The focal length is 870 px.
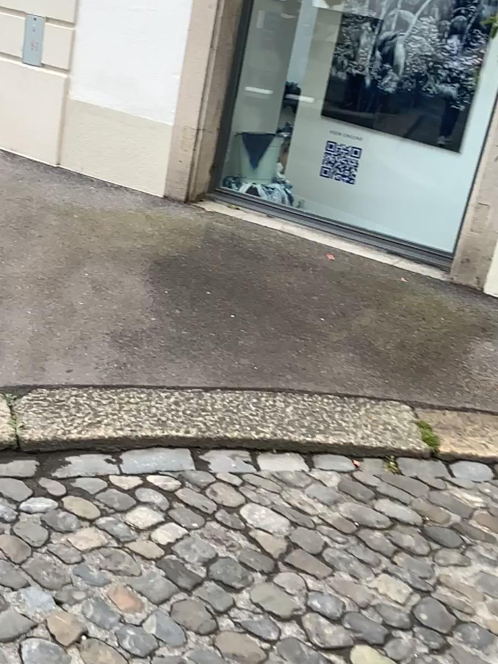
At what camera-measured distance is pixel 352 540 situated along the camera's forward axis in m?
2.42

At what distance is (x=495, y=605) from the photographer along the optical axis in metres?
2.25

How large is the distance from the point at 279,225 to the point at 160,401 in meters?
2.01

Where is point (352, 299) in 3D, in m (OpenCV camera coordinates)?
(0.46, -0.15, 3.92)

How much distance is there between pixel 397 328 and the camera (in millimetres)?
3727

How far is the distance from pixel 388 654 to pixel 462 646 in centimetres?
19

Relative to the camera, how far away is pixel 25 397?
9.06 ft

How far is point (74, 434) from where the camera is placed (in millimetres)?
2677

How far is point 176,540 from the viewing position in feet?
7.49

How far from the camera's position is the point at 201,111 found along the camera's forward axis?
4.74m

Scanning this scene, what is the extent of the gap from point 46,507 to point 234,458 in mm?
635

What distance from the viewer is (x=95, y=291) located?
11.7 ft

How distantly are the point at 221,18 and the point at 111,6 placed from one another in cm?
68

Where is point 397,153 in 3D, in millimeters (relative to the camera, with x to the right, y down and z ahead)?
(791, -956, 4622)

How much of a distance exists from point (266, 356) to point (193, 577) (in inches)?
49.8

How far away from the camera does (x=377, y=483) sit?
106 inches

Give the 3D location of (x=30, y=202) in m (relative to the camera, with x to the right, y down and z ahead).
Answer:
(-1.15, -0.68, 4.48)
